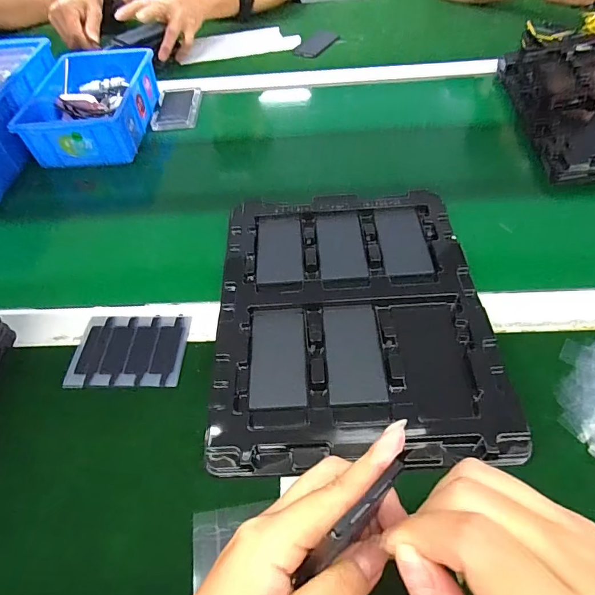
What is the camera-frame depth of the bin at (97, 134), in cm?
57.3
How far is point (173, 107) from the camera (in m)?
0.606
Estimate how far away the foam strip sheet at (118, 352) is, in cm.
35.9
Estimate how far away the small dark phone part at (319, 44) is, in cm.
71.6
